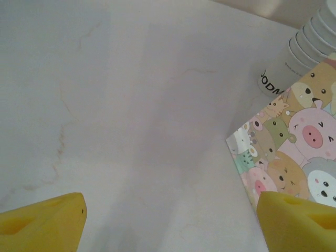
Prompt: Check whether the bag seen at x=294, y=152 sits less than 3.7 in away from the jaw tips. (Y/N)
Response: N

